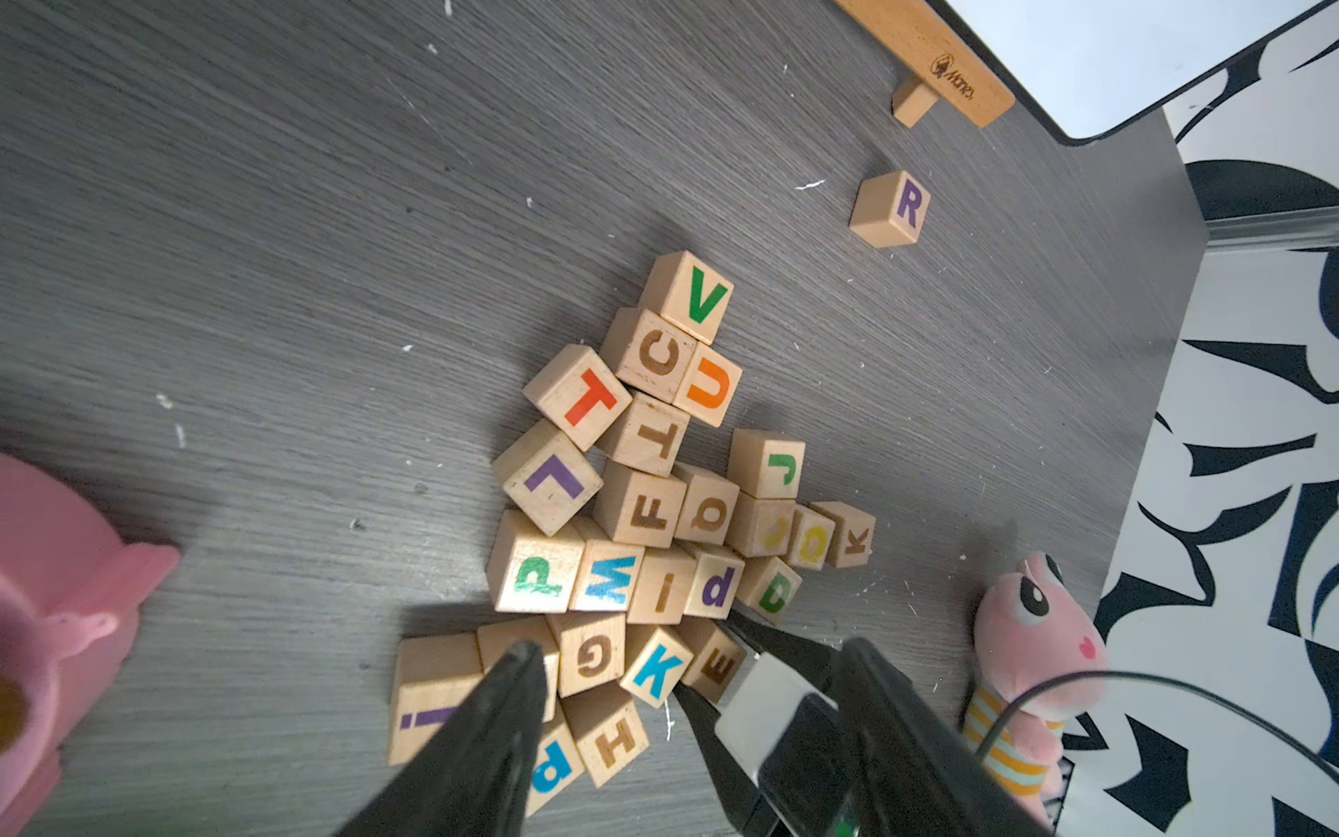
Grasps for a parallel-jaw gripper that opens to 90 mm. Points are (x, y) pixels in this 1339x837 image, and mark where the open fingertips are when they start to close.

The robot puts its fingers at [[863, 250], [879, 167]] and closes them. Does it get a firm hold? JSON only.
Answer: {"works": true}

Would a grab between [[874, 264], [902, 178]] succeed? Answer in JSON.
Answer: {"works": true}

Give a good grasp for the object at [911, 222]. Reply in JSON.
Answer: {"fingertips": [[871, 272], [896, 162]]}

